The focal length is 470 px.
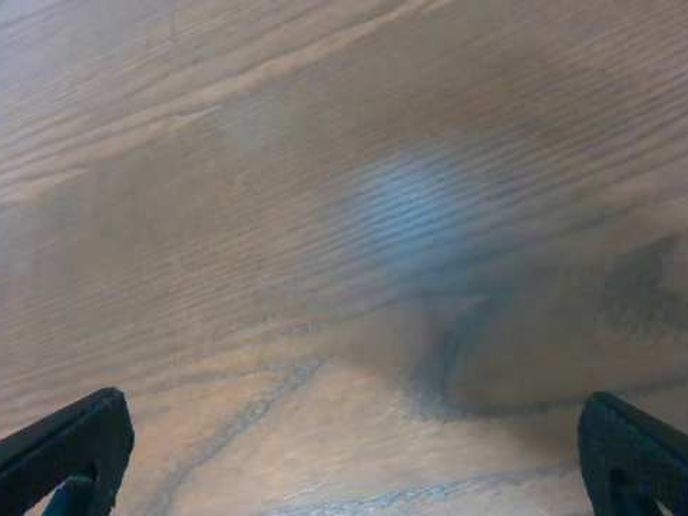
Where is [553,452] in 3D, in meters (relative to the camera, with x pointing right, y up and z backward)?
(0.080, -0.074, -0.175)

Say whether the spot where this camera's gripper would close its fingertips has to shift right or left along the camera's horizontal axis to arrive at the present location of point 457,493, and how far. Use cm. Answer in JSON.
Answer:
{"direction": "right", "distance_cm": 4.4}

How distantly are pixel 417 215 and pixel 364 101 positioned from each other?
83 mm

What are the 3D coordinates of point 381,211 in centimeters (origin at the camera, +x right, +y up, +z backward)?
(1.9, 2.4, -23.7)

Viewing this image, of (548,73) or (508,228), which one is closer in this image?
(508,228)

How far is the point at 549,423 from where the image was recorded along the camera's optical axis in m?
0.18

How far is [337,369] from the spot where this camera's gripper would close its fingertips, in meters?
0.12

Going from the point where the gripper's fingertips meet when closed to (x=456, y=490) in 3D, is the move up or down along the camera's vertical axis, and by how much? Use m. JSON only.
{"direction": "down", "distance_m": 0.057}

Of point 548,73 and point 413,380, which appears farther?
point 548,73

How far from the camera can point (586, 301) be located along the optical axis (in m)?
0.19

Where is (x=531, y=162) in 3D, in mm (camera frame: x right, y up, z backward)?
(90, 46, -221)

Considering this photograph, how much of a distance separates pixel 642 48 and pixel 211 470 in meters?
0.29

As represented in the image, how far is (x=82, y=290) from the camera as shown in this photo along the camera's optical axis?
281 mm

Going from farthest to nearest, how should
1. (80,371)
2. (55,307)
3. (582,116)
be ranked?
(55,307) → (80,371) → (582,116)

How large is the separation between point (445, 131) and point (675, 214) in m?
0.11

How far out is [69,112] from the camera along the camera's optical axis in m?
0.35

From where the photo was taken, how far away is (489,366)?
194mm

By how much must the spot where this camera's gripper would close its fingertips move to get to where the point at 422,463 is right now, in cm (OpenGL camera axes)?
(3.1, -4.9, -9.3)

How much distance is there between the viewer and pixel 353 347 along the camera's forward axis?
0.21m

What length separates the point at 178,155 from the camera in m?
0.30

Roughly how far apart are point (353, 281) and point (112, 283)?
150 mm

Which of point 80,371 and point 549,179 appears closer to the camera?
point 549,179

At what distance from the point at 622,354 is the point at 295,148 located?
19.3cm

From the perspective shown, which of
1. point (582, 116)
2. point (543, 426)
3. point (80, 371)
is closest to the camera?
point (543, 426)

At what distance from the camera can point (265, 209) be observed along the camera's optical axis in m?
0.26

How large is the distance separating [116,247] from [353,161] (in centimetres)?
15.5

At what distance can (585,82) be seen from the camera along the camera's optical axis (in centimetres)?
22.8
